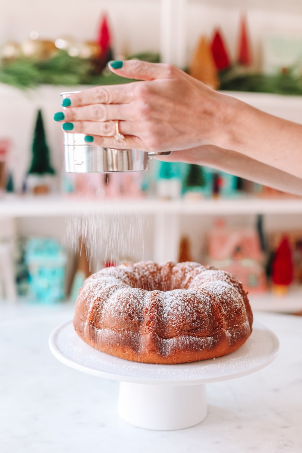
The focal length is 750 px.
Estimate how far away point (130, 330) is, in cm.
100.7
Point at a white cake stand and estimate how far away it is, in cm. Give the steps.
Pixel: (163, 381)
Endpoints: (51, 350), (270, 363)
Size in the image = √((270 - 51)² + (363 - 350)²) = 219 px
True size ≈ 28.9 cm
Depth = focal length × true size / size in the image = 750 × 28.9 / 219 = 99.0 cm
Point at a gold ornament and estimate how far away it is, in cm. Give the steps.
Pixel: (204, 64)
Endpoints: (200, 37), (210, 87)
Size in the image = √((210 - 200)² + (87 - 37)²) = 51 px
True size ≈ 12.3 cm
Depth = focal length × true size / size in the image = 750 × 12.3 / 51 = 180.9 cm
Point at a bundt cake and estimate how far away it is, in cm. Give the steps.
Pixel: (163, 311)
Endpoints: (76, 310), (251, 314)
Size in the image = √((251 - 76)² + (314 - 310)²) = 175 px
True size ≈ 23.7 cm
Depth = focal length × true size / size in the image = 750 × 23.7 / 175 = 101.6 cm
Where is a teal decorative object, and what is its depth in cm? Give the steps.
Pixel: (46, 270)
Endpoints: (42, 238), (50, 302)
Size in the image = √((50 - 42)² + (302 - 238)²) = 64 px
True size ≈ 16.1 cm
Depth = focal length × true size / size in the image = 750 × 16.1 / 64 = 188.7 cm
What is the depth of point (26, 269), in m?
1.933
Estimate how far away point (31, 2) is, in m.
1.889
